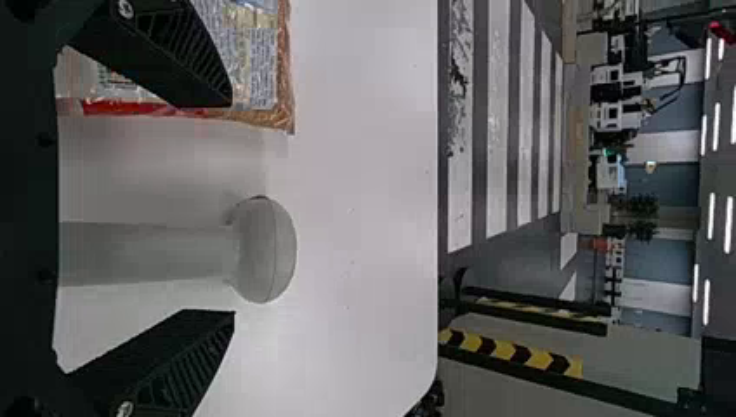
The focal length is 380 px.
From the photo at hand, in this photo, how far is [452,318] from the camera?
243.9cm

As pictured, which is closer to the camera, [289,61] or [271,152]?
[289,61]

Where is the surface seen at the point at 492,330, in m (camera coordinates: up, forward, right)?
(-0.753, 2.279, 0.716)

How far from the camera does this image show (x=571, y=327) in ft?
6.165

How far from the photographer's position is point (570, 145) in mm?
5950

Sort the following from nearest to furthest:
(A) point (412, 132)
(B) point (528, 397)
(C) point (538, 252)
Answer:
(A) point (412, 132) → (B) point (528, 397) → (C) point (538, 252)

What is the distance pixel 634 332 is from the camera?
2320 mm

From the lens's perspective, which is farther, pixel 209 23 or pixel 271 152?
pixel 271 152

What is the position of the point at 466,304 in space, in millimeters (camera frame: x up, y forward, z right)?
(-576, 2211, 540)

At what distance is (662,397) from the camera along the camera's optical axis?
169.6 cm

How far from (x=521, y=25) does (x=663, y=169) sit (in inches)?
442.90

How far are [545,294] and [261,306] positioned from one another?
5524 millimetres

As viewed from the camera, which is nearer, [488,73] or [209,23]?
[209,23]

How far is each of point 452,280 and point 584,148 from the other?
5.574 m

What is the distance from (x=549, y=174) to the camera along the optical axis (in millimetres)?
5024

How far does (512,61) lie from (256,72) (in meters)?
3.723

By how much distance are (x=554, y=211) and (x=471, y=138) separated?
3414 millimetres

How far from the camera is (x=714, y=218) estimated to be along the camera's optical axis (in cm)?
921.2

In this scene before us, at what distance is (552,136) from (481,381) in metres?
3.940

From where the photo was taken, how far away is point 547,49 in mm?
4662

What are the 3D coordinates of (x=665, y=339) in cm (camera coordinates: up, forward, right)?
(-78.4, 220.5, 172.2)

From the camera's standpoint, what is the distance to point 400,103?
46.3 cm

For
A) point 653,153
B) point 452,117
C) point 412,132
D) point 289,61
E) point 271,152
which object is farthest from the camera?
point 653,153
